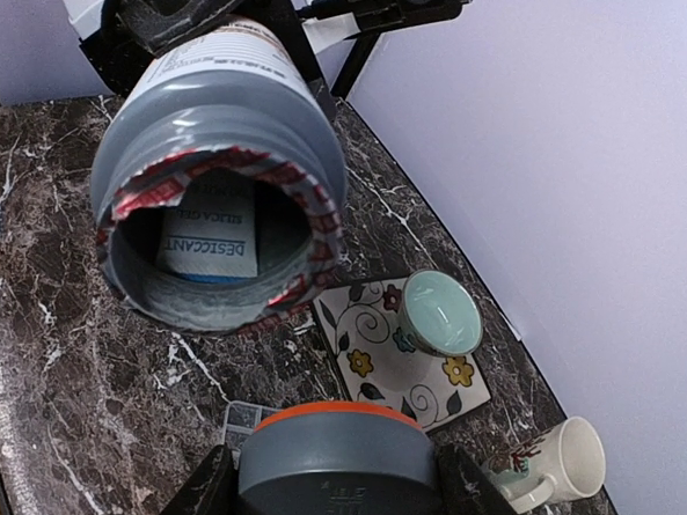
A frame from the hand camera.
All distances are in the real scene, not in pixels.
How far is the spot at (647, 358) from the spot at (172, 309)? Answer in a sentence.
The spot at (172, 309) lies at a distance from the spot at (647, 358) of about 25.3 inches.
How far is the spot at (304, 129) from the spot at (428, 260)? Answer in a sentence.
The spot at (428, 260) lies at a distance from the spot at (304, 129) of about 22.8 inches.
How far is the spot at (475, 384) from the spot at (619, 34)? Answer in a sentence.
The spot at (619, 34) lies at a distance from the spot at (475, 384) of about 21.5 inches.
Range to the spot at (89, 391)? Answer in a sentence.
Measured from the camera, the spot at (89, 391) is 11.9 inches away.
